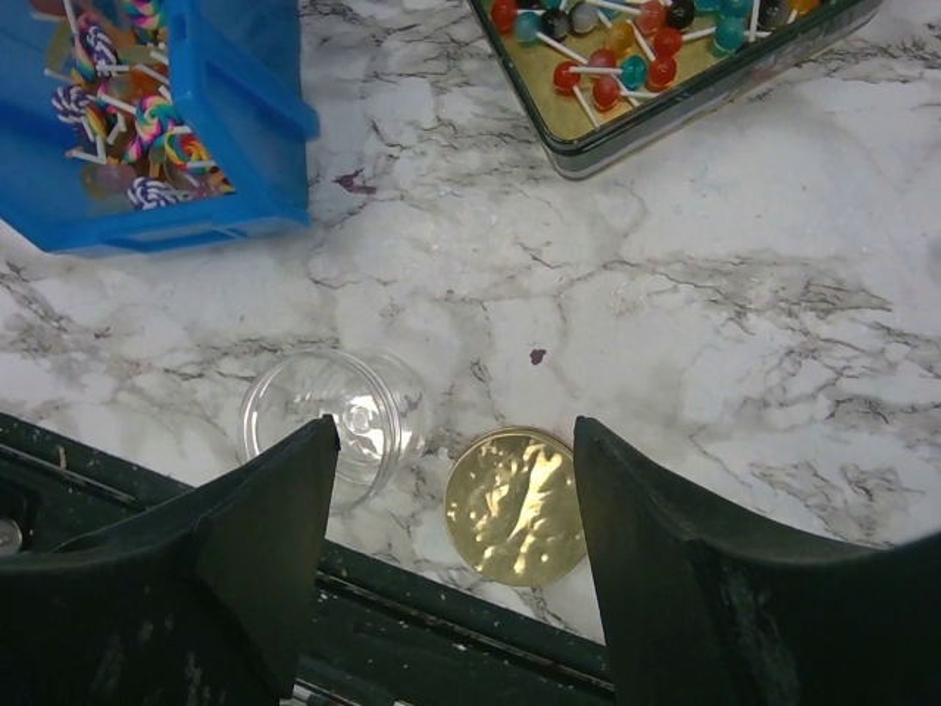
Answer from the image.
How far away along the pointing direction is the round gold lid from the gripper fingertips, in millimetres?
55 millimetres
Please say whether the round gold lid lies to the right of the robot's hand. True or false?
true
